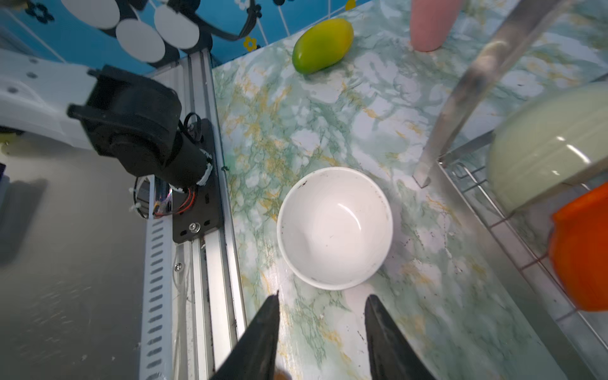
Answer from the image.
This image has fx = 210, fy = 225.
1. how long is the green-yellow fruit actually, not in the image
11.4 cm
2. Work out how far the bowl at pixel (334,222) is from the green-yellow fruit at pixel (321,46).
27.9 cm
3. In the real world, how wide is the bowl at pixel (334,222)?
11.6 cm
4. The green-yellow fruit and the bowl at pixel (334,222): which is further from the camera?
the green-yellow fruit
